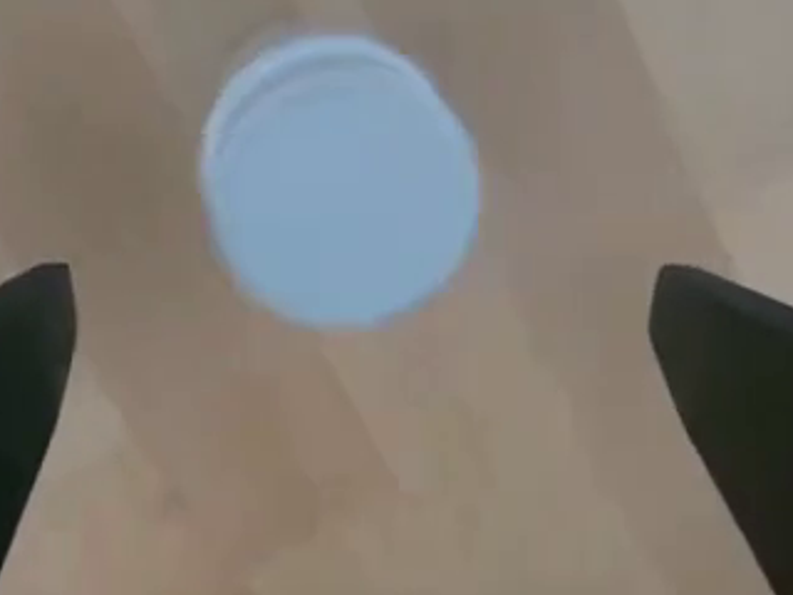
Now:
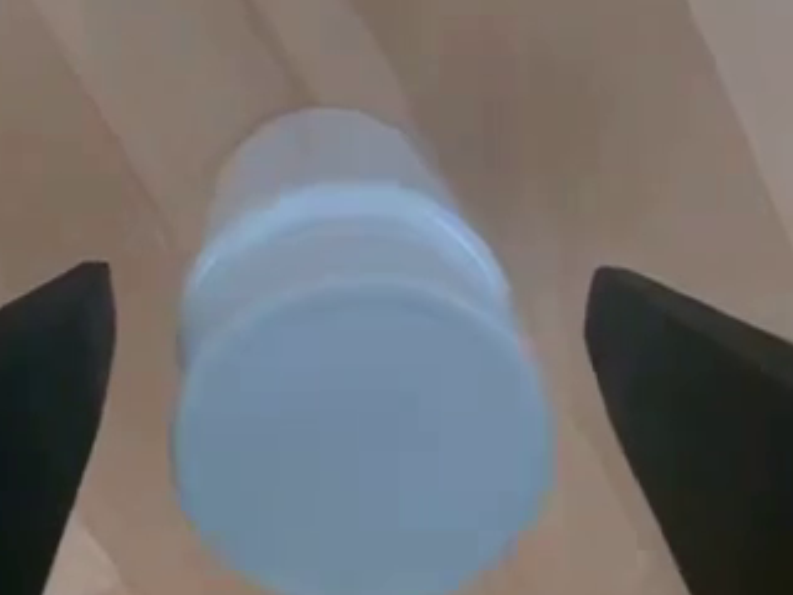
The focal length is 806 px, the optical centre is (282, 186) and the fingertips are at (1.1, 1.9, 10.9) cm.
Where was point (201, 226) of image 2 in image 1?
[209, 110]
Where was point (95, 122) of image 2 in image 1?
[125, 30]
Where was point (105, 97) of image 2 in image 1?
[133, 10]
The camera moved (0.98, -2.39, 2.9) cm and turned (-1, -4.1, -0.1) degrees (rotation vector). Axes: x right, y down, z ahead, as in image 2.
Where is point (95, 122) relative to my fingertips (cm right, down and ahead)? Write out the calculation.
Same point in image 1: (125, 30)
Lens distortion: small
With the camera's turn undone = (125, 30) rotated by (1, 4.1, 0.1) degrees = (184, 17)
Shift in y = 17 − 122 = -105 px
Pixels from centre = 17 − 186 = -169 px
Depth = (focal length × move down − pixels from centre × move ahead) / shift = (806 × (-2.39) − (-169) × 2.9) / (-105) = (-1926.34 − (-490.1)) / (-105) = -1436.24 / (-105) = 13.7 cm
Right of the camera = (x − centre x) × depth / focal length = (95 − 282) × 13.7 / 806 = -3.2 cm
Down from the camera = (y − centre y) × depth / focal length = (122 − 186) × 13.7 / 806 = -1.1 cm
From the fingertips = (right, down, depth) − fingertips = (-3.2, -1.1, 13.7) − (1.1, 1.9, 10.9) = (-4.3, -3.0, 2.8) cm
Would closing now pinch that exact spot? no
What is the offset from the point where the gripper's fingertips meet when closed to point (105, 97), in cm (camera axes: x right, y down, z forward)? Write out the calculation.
Same point in image 1: (133, 10)
Lens distortion: small
With the camera's turn undone = (133, 10) rotated by (1, 4.1, 0.1) degrees = (192, -3)
Shift in y = -3 − 97 = -100 px
Pixels from centre = -3 − 186 = -189 px
Depth = (focal length × move down − pixels from centre × move ahead) / shift = (806 × (-2.39) − (-189) × 2.9) / (-100) = (-1926.34 − (-548.1)) / (-100) = -1378.24 / (-100) = 13.8 cm
Right of the camera = (x − centre x) × depth / focal length = (105 − 282) × 13.8 / 806 = -3.0 cm
Down from the camera = (y − centre y) × depth / focal length = (97 − 186) × 13.8 / 806 = -1.5 cm
From the fingertips = (right, down, depth) − fingertips = (-3.0, -1.5, 13.8) − (1.1, 1.9, 10.9) = (-4.1, -3.4, 2.9) cm
Would closing now pinch that exact spot? no
